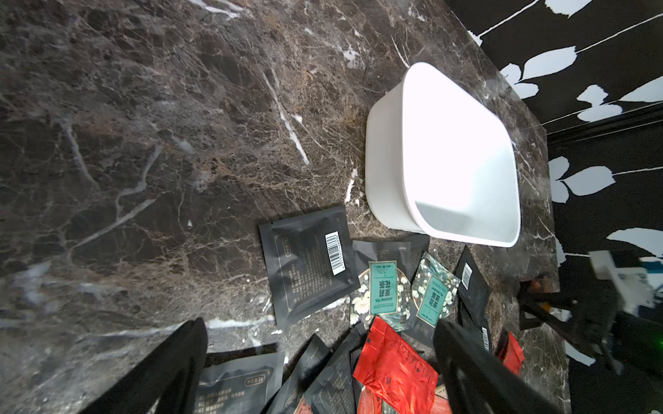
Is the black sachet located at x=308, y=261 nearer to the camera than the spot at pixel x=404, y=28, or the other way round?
The black sachet located at x=308, y=261
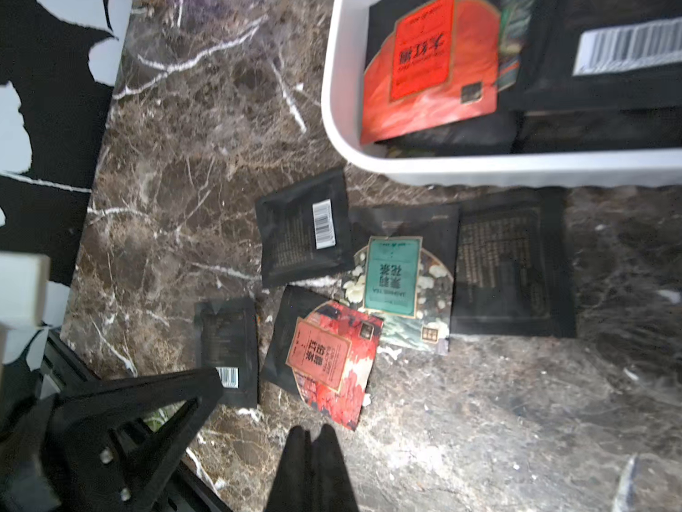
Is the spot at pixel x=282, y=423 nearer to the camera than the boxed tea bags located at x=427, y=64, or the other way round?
The boxed tea bags located at x=427, y=64
